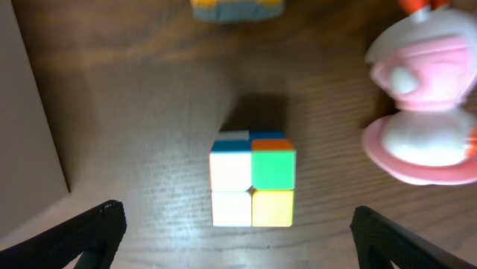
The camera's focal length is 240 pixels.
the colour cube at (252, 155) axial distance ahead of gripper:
50 millimeters
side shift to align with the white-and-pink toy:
right: 108 millimeters
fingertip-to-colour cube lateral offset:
right: 9 millimeters
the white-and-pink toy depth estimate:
141 millimeters
